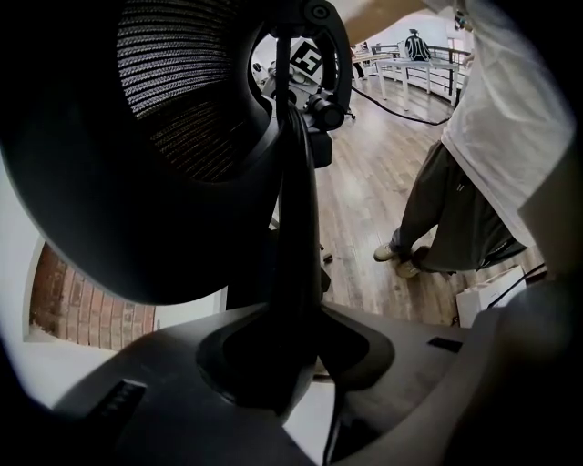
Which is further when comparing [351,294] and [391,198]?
[391,198]

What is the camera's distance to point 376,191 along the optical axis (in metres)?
1.130

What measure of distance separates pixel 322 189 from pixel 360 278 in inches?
38.37

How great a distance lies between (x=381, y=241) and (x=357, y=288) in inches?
15.78

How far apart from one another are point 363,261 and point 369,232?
246 mm

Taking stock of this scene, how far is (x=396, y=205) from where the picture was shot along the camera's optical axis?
99.4 centimetres

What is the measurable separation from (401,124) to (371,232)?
1.867m

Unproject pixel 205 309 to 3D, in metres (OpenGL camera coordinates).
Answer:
(-0.312, -0.273, -0.404)

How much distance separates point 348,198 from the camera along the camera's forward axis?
123.4cm

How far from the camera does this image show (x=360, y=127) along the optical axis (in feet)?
5.415

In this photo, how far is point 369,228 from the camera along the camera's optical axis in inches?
40.38

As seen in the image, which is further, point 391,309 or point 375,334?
point 391,309

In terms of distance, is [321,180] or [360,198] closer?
[360,198]

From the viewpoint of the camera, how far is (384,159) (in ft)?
4.043

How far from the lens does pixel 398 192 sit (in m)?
1.027

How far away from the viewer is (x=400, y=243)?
73.2 centimetres

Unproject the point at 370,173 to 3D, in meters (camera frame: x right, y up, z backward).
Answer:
(0.801, 0.626, -1.244)
